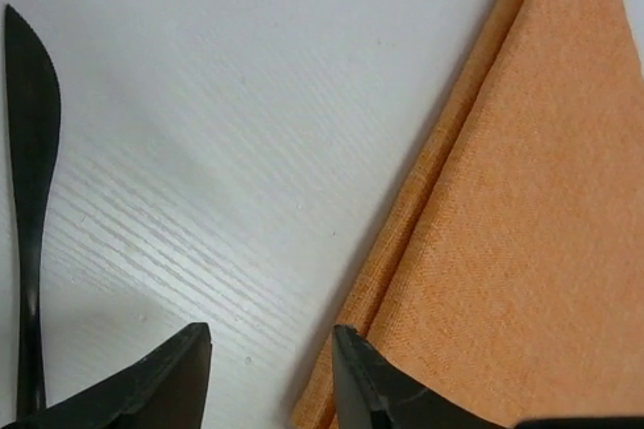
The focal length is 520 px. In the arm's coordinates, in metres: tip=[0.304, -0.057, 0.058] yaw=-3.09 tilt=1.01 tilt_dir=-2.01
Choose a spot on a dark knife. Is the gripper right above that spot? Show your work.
Dark knife: pixel (29, 153)
Where the gripper would land: (194, 317)
Error right in the image ≈ -0.054 m
Error up in the image ≈ 0.055 m
Image right, in the arm's axes = (cos(yaw), sin(yaw)) = (cos(-3.09), sin(-3.09)) = (-0.999, -0.052)
Image up, in the arm's axes = (-sin(yaw), cos(yaw)) = (0.052, -0.999)
Move = error right · image right + error up · image up = -0.054 · (-0.999, -0.052) + 0.055 · (0.052, -0.999) = (0.057, -0.052) m
Goal = tip + move = (0.304, -0.057) + (0.057, -0.052) = (0.361, -0.109) m
Length of the move = √(0.057² + (-0.052)²) = 0.077 m
Lined up (within 0.02 m)? 0.077 ≥ 0.02, so no
